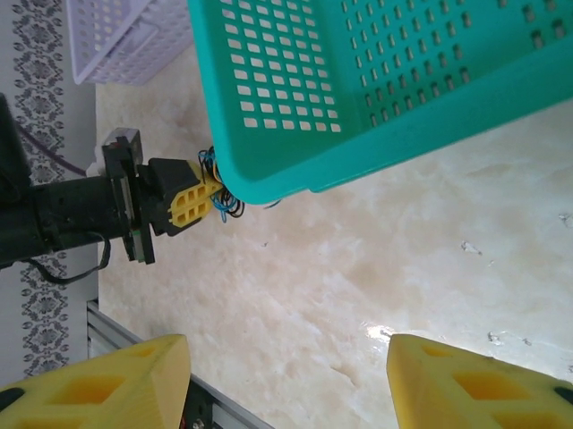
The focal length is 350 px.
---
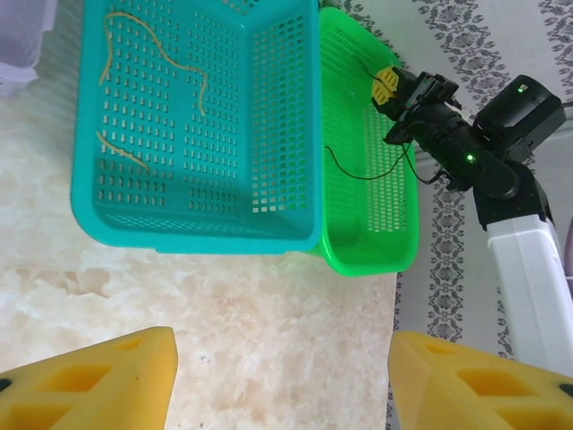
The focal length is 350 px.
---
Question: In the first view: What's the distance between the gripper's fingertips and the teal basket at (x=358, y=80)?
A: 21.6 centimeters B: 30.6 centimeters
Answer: A

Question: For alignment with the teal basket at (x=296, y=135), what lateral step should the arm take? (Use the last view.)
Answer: 1.5 centimeters right.

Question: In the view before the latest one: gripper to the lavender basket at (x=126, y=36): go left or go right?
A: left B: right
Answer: A

